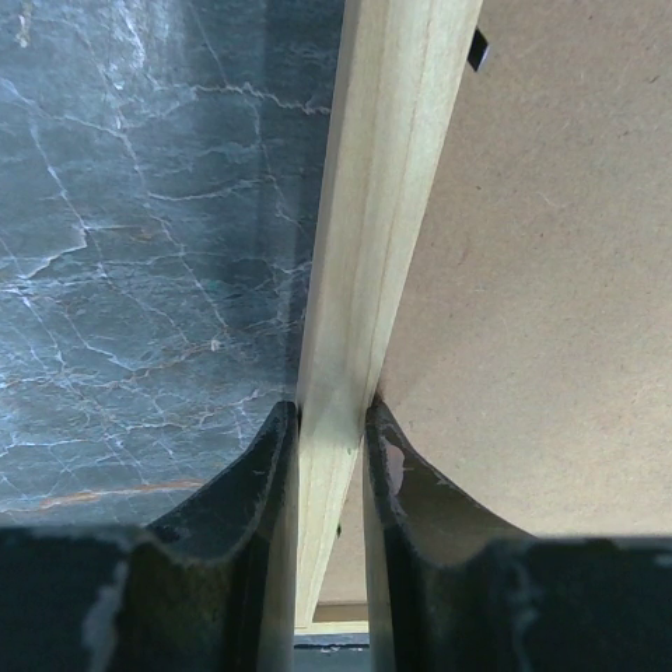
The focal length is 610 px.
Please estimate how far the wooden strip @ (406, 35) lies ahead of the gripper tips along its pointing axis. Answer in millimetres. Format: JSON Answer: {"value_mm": 5}
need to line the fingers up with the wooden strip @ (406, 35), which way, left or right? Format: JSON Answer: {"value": "right"}
